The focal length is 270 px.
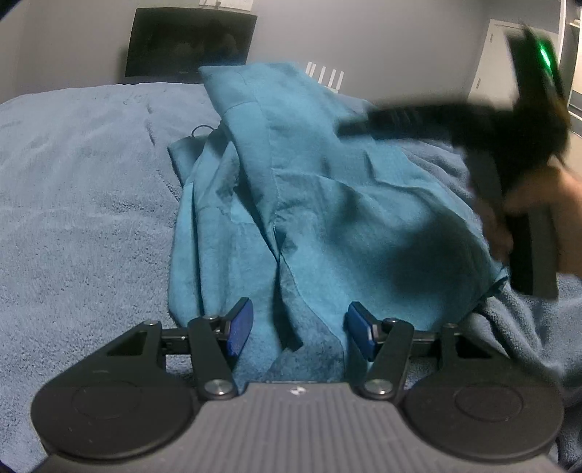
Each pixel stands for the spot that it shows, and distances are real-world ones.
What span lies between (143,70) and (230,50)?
0.593 m

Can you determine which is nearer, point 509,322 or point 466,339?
point 466,339

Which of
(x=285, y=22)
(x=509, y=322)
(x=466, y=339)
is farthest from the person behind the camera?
(x=285, y=22)

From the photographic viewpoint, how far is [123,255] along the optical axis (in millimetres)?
169

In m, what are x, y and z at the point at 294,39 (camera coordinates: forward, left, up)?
(1.555, -0.001, 1.485)

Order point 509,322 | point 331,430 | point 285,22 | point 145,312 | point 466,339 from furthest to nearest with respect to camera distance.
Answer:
point 285,22
point 509,322
point 145,312
point 466,339
point 331,430

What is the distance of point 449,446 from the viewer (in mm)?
36

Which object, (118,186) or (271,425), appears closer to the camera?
(271,425)

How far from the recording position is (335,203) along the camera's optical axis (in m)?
0.175

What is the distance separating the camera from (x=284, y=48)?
158.4 centimetres

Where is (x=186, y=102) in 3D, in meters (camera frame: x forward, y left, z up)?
(0.538, 0.249, 0.335)

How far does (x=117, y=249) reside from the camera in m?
0.171

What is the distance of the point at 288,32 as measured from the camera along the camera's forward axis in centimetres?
150.9

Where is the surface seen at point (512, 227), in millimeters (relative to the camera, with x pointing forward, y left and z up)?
(133, -140, 12)

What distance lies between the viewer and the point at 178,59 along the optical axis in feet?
4.414

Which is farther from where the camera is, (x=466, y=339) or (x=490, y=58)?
(x=490, y=58)

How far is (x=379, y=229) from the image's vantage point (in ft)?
0.542

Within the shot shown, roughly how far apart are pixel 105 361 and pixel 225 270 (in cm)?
9.8

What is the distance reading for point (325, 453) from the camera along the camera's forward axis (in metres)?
0.041

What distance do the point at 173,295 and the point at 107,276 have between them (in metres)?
0.054

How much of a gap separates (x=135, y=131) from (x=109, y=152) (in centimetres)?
8.5

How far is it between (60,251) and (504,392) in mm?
251
